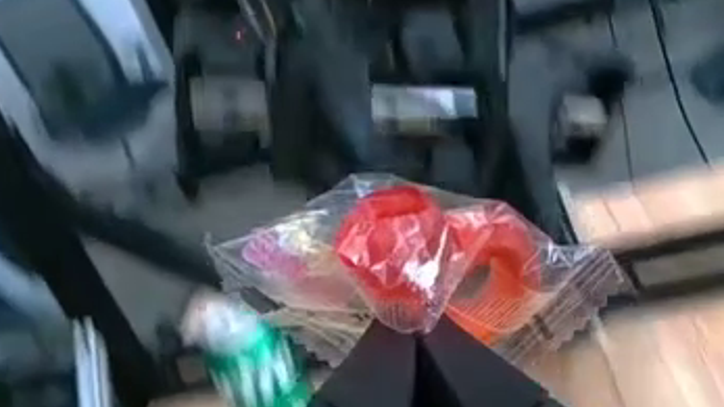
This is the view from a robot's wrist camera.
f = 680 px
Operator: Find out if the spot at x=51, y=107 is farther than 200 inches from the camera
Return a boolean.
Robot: False
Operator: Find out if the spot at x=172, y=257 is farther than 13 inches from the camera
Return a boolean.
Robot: True
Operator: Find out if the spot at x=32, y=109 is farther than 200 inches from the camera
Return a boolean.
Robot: False
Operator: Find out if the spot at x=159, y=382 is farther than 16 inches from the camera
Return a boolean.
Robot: True
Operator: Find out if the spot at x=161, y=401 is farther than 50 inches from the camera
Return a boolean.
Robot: False
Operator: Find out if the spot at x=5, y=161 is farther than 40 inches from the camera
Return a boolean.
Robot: False
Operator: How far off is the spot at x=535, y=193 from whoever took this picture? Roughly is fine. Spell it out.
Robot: Nine inches.
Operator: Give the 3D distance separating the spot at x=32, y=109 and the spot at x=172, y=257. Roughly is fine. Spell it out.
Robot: One hundred sixteen inches.
